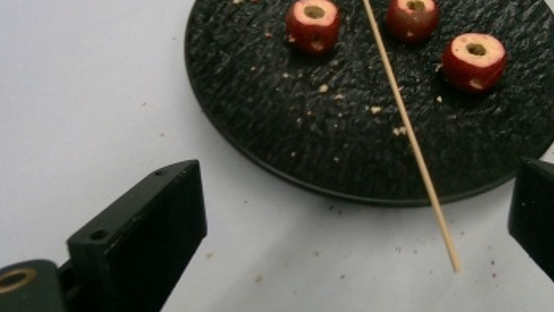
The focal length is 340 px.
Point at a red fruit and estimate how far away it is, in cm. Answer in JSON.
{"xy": [474, 54], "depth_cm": 17.1}
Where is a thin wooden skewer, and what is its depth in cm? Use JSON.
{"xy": [374, 27], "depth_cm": 20.5}
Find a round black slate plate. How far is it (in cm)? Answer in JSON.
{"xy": [307, 132], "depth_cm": 16.4}
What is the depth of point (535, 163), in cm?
8.6
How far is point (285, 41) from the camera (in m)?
0.198
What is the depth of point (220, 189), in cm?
16.5
